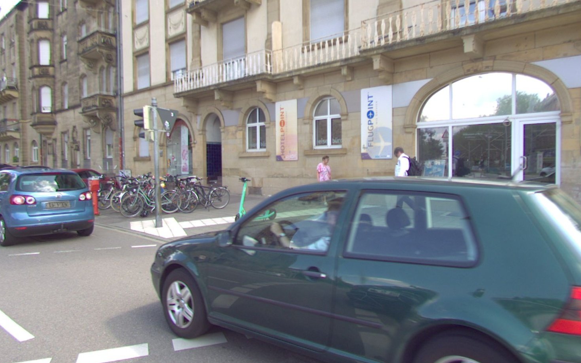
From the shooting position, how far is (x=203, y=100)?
1835cm

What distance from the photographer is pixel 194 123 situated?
18.9 m

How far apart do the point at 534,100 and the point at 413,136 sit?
3154 mm

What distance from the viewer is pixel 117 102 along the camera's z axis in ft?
79.0

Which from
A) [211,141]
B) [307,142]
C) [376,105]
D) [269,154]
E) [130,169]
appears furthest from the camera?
[130,169]

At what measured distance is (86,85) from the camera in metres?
27.7

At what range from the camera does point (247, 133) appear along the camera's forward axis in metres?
16.7

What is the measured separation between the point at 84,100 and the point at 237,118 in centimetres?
1674

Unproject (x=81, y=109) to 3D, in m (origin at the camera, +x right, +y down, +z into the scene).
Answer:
(-13.30, -4.48, 25.20)

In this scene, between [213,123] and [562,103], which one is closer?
[562,103]

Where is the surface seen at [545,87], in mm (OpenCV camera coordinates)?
(6198, -2225, 9571)

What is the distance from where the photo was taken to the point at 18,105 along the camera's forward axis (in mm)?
36322

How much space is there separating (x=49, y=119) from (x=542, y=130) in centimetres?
3326

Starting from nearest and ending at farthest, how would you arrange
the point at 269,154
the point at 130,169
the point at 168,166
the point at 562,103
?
the point at 562,103
the point at 269,154
the point at 168,166
the point at 130,169

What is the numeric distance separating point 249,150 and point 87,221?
358 inches

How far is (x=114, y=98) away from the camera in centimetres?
2426

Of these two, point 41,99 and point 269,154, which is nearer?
point 269,154

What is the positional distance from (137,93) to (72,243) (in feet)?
50.7

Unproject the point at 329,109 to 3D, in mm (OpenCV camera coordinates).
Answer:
(1385, -2471, 13842)

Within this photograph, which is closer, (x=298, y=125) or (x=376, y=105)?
(x=376, y=105)

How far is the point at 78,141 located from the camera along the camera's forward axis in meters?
28.3

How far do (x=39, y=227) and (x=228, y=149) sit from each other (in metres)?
10.2

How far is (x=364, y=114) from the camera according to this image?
41.5 feet
